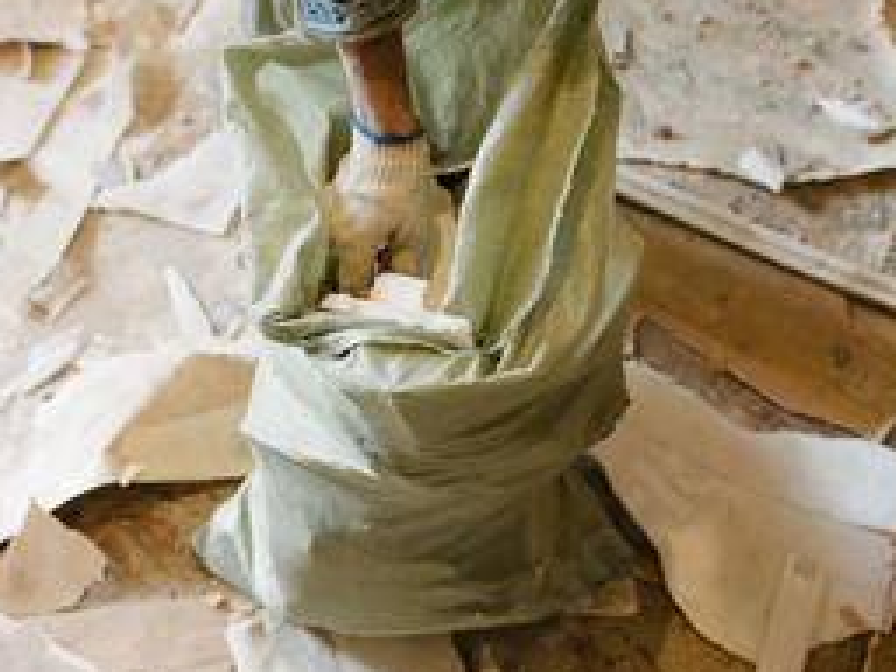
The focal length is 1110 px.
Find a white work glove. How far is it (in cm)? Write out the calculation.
Position in the image: (379, 208)
Edge pixels: (358, 295), (397, 145)
Apparent size = sqrt((397 - 358)^2 + (295 - 145)^2) = 155 px
True size ≈ 14.8 cm
Depth = focal length * true size / apparent size = 1110 * 14.8 / 155 = 106.0 cm
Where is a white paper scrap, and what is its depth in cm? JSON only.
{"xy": [757, 512], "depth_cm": 129.9}
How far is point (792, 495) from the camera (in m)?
1.31
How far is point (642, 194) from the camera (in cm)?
161.5
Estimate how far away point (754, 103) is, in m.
1.73
